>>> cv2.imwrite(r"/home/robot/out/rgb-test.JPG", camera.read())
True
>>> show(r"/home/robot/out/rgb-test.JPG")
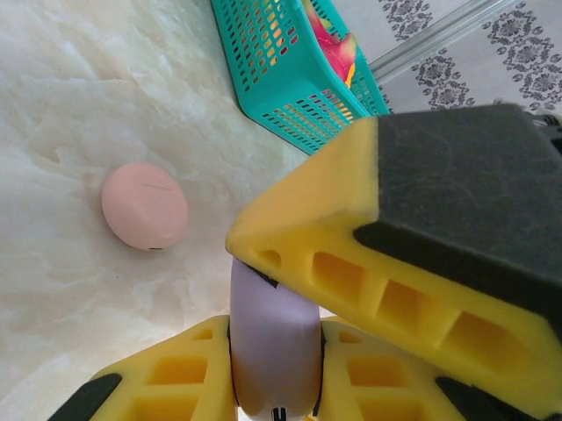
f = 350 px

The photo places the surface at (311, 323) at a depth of 72 mm.
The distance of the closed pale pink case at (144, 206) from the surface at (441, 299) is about 158 mm.
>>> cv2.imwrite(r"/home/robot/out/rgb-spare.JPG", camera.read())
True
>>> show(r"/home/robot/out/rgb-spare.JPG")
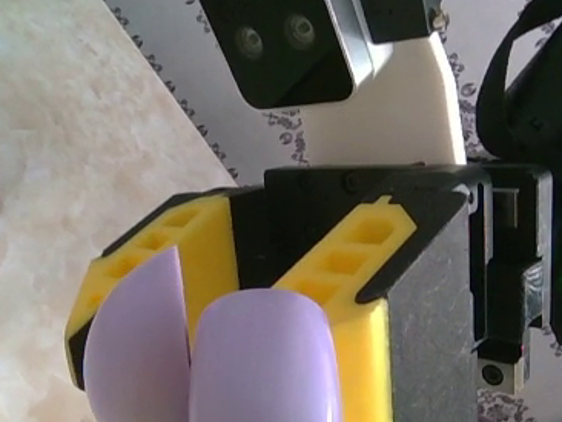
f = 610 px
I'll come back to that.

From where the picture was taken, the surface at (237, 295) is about 84 mm away.
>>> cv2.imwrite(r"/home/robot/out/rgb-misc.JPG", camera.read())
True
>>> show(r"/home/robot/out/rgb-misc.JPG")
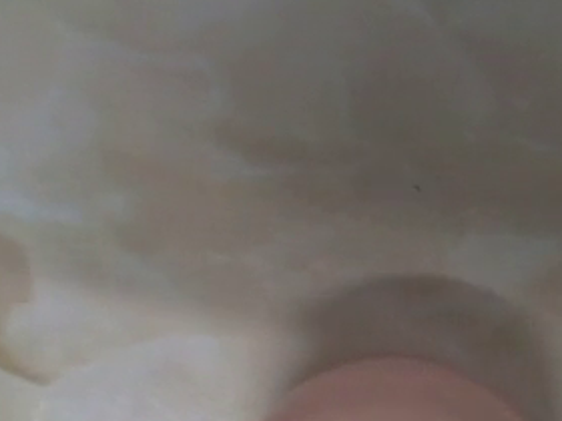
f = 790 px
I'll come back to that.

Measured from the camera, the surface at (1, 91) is 132 mm away.
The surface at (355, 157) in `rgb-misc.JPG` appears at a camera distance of 119 mm.
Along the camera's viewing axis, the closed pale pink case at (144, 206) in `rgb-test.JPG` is 177 mm out.
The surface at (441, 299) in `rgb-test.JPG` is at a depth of 49 mm.
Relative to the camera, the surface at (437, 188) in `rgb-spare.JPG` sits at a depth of 138 mm.
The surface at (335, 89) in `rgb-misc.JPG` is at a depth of 118 mm.
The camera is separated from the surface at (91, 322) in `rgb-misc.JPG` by 134 mm.
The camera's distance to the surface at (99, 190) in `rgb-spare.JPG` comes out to 425 mm.
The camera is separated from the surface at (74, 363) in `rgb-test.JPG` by 139 mm.
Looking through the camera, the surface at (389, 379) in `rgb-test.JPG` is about 69 mm away.
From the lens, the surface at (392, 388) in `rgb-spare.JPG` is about 112 mm away.
